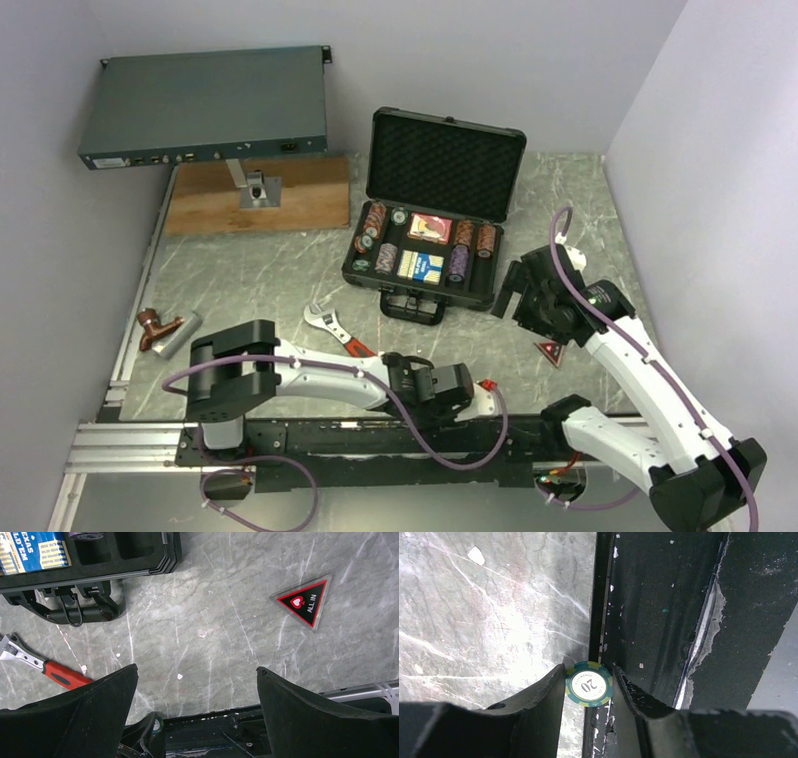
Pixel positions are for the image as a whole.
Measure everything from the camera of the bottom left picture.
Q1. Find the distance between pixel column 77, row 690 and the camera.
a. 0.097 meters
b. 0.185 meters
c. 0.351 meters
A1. a

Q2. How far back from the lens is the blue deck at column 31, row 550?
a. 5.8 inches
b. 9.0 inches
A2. b

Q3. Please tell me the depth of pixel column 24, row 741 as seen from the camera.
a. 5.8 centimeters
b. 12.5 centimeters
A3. a

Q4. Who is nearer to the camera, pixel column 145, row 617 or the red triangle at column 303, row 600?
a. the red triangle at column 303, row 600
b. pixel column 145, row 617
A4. a

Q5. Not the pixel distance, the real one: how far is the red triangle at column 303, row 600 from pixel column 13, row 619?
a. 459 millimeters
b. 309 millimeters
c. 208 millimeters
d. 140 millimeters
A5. a

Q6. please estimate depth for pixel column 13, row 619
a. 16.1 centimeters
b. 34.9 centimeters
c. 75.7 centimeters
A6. b

